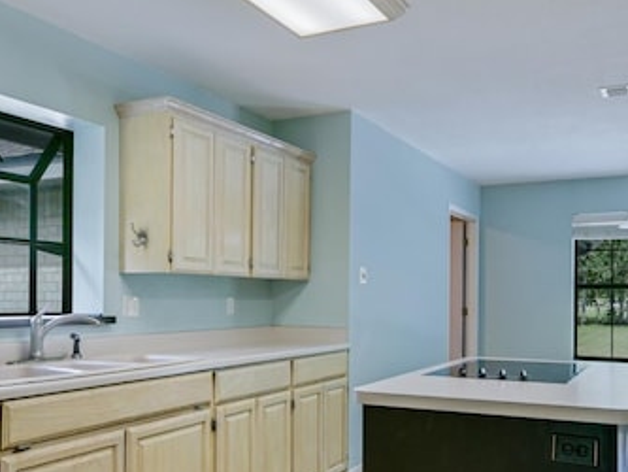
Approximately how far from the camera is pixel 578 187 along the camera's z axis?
20.7 feet

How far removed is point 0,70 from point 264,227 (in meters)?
1.61

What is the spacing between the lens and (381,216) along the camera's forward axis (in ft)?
15.3

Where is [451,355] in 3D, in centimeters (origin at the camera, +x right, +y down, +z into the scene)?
(139, 121, 641)

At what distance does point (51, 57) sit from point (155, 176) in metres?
0.67

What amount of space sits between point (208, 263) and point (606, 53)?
7.45ft

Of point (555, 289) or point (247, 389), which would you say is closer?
point (247, 389)

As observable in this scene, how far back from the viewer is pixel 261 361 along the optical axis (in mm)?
3318

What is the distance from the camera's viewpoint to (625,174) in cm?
606

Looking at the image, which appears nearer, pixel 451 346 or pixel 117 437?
pixel 117 437

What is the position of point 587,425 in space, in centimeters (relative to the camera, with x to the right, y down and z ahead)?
(76, 53, 173)

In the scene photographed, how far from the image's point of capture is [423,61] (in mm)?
3395

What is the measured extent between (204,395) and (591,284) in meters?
4.60

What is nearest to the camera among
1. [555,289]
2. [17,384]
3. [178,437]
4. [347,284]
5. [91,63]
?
[17,384]

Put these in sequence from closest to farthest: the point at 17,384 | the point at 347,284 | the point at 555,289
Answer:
the point at 17,384, the point at 347,284, the point at 555,289

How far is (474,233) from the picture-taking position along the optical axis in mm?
6660

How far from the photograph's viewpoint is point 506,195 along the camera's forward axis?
667cm

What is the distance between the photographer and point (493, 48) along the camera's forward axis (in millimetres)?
3183

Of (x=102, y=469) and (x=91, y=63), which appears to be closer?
(x=102, y=469)

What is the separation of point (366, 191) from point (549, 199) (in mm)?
2780

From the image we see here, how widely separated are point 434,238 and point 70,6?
11.3ft

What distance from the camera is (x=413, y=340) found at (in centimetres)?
506

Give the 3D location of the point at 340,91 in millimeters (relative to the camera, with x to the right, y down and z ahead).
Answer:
(164, -829, 3925)
